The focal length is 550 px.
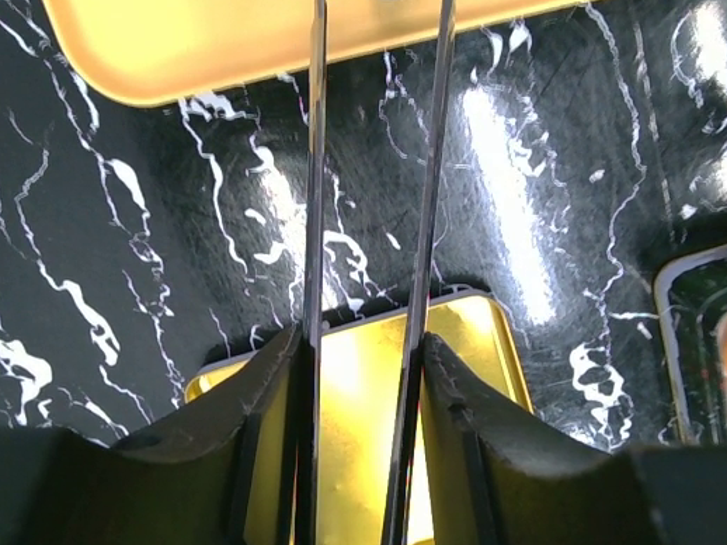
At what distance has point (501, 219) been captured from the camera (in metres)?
0.267

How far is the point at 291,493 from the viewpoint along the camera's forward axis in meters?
0.119

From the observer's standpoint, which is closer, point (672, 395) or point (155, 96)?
point (155, 96)

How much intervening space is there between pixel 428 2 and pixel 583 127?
0.295 feet

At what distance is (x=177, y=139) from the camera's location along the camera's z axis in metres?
0.261

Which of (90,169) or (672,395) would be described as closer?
(90,169)

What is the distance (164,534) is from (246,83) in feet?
0.754

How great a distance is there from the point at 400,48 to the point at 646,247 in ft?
0.505

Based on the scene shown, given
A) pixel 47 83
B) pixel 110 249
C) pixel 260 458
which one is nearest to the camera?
pixel 260 458

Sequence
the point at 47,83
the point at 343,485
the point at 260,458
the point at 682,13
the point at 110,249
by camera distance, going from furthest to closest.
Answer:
1. the point at 343,485
2. the point at 110,249
3. the point at 47,83
4. the point at 682,13
5. the point at 260,458

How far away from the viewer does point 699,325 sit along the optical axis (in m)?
0.231

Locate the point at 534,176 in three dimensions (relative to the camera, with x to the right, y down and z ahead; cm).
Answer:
(8.1, -4.6, 25.9)

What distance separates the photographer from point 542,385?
0.298 meters

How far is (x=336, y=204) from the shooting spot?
0.269 m

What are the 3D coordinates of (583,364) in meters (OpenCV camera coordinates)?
(0.119, 0.050, 0.293)

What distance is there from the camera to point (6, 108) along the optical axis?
0.260 m

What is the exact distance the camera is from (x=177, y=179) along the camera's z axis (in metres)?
0.268

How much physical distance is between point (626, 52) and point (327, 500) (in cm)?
28.9

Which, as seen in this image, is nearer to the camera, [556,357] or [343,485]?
[556,357]

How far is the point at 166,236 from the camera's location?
279 millimetres

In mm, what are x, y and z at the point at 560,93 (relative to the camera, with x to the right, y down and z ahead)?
(89, -81, 245)

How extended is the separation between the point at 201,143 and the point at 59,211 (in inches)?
3.29

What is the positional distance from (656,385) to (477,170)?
0.157 m
